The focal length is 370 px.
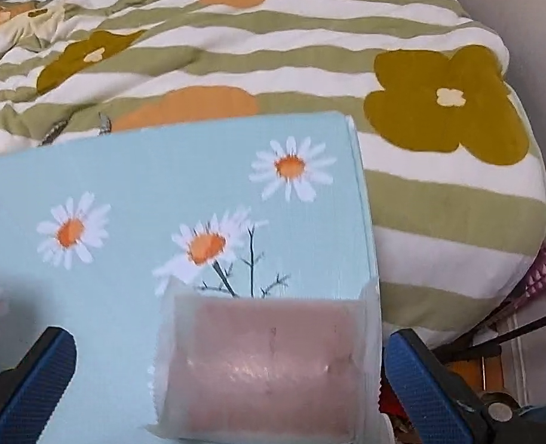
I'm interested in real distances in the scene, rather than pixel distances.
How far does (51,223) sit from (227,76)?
0.441m

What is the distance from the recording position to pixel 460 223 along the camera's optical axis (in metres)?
0.421

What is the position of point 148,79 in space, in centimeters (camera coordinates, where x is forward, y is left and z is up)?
(58.8, 21.4, 25.4)

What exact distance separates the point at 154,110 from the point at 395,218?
392mm

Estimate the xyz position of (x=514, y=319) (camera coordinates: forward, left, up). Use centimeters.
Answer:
(75.3, -61.5, -23.5)

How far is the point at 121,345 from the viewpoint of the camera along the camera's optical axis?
0.178 metres

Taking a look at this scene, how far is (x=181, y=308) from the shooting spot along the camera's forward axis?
0.158 m

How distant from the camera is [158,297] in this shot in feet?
0.630

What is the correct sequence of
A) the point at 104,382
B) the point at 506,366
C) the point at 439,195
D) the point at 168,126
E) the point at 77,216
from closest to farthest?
the point at 104,382, the point at 77,216, the point at 168,126, the point at 439,195, the point at 506,366

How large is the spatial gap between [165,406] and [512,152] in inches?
20.23

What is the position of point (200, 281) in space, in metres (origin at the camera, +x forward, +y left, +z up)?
(0.196, 0.039, -0.032)

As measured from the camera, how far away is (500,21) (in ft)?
2.285

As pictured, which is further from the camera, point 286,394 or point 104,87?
point 104,87

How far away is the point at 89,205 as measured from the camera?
9.02 inches

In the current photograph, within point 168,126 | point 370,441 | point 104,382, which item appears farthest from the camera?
point 168,126

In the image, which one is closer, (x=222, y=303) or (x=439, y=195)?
(x=222, y=303)

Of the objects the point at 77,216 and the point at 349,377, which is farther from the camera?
the point at 77,216

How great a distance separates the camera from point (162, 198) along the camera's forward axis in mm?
227

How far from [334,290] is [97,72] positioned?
60.8cm

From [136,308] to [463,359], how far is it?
0.908 m

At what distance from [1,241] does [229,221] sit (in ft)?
0.578

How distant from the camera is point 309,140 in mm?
242

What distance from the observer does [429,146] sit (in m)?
0.458
